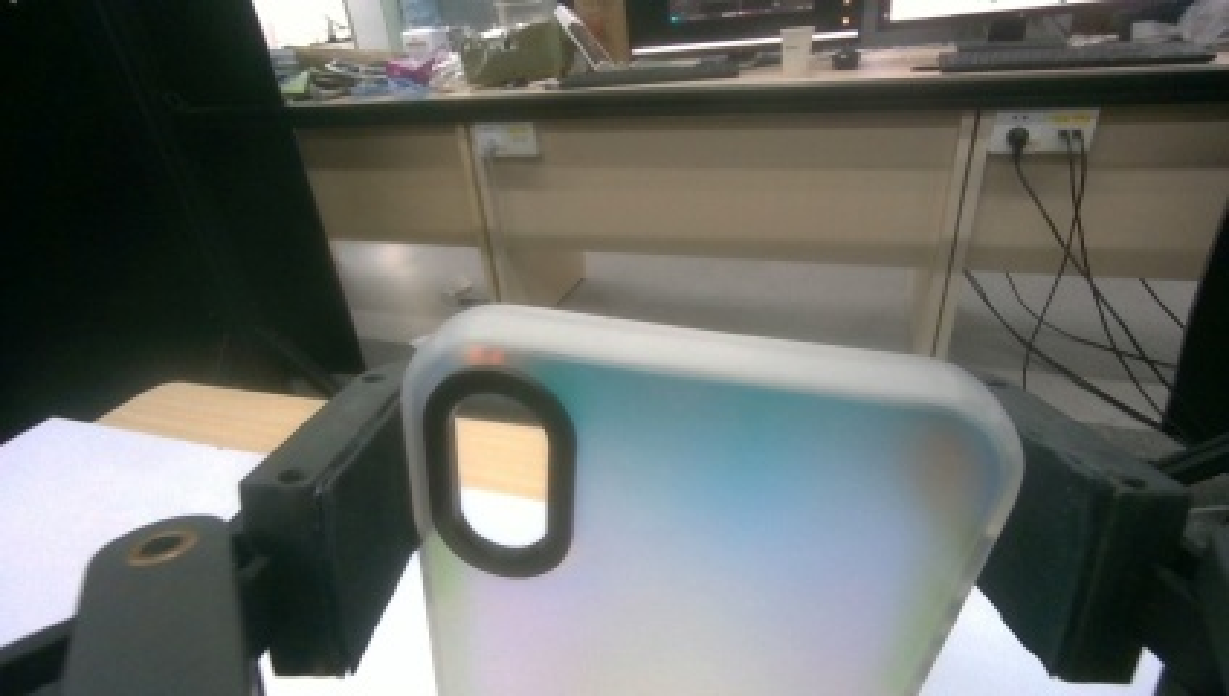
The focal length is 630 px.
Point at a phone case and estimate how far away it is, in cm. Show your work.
Pixel: (784, 485)
Opposite edges: (415, 500), (1013, 500)
Apparent span = 1013 - 415 = 598 px
Actual span ≈ 7.4 cm
Distance = focal length · actual span / apparent span = 630 · 7.4 / 598 = 7.8 cm
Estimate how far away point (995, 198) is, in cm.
132.2
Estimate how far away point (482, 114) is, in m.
1.420
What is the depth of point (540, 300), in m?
2.081
